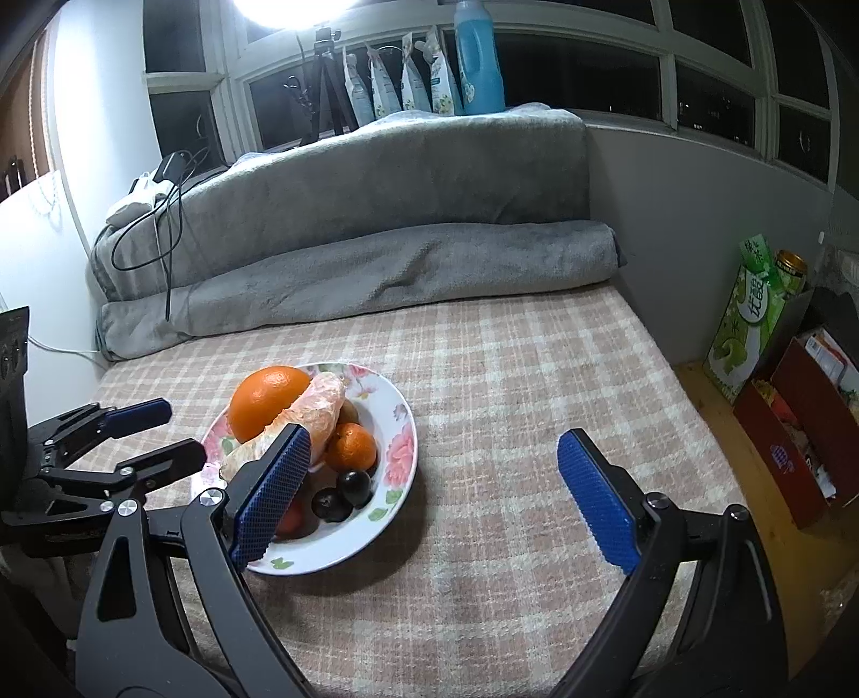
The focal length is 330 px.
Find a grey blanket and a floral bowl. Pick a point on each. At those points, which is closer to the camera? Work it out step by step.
Grey blanket: at (419, 265), depth ≈ 36.0 cm
Floral bowl: at (383, 411), depth ≈ 23.2 cm
Compare the depths: 23.2 < 36.0
Closer: floral bowl
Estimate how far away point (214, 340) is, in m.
0.391
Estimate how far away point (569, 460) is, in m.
0.102
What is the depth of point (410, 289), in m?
0.369
